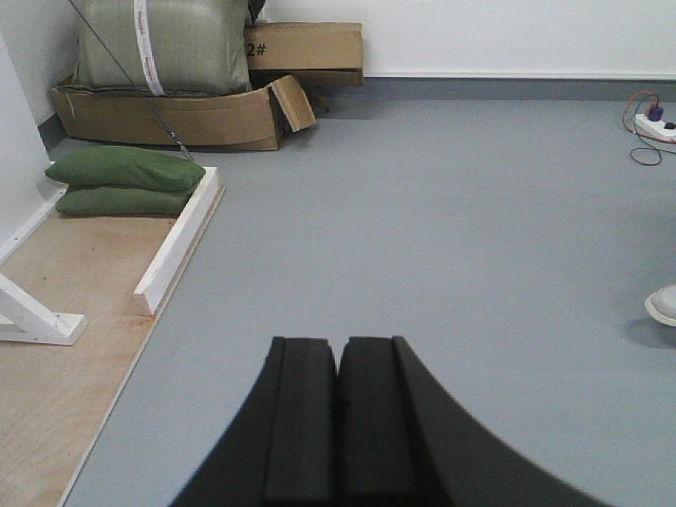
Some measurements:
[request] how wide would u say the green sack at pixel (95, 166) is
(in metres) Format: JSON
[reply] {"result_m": 0.13}
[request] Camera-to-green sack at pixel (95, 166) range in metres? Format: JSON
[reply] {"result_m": 1.69}
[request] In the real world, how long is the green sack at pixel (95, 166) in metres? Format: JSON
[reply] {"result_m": 0.47}
